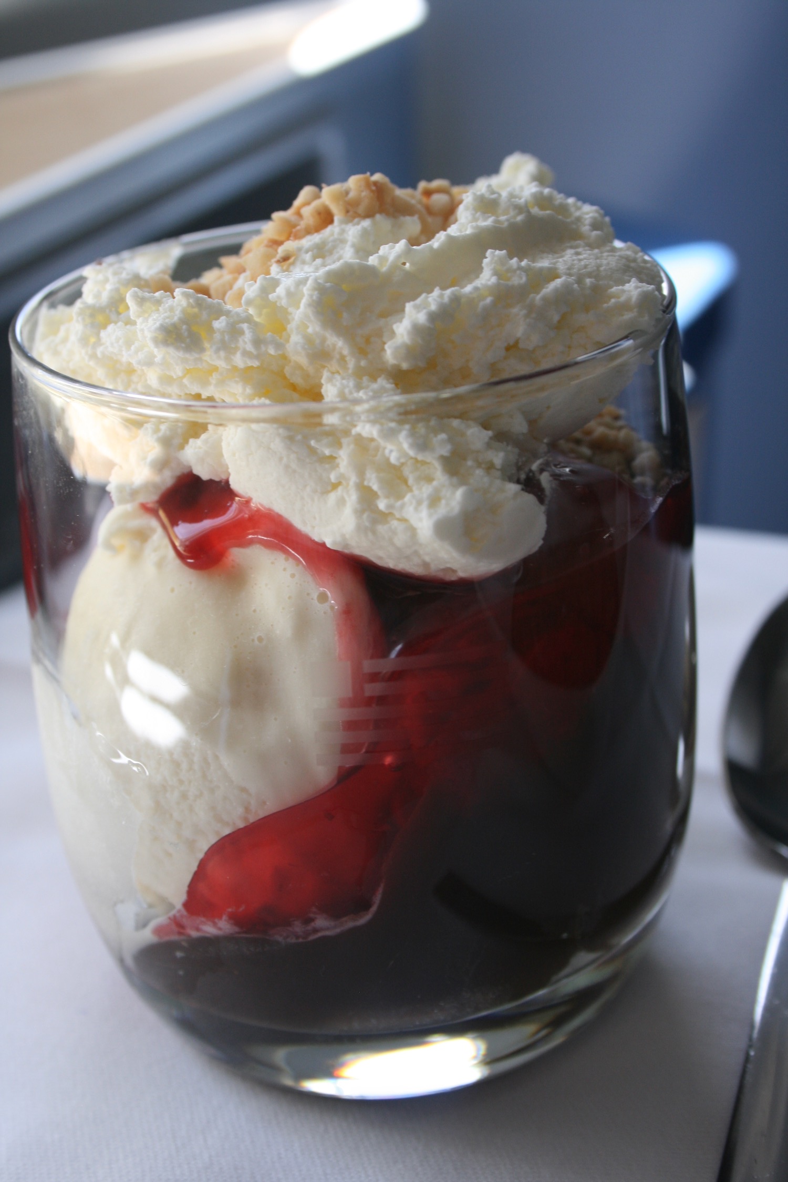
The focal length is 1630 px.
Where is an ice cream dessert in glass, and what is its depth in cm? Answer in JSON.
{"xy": [366, 622], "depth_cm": 18.5}
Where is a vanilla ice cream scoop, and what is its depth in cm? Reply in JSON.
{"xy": [205, 689], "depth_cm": 19.0}
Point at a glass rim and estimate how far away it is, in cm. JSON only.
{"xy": [311, 407], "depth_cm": 17.5}
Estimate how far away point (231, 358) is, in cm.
18.4
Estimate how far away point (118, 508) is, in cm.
19.7
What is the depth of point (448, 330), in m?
0.184
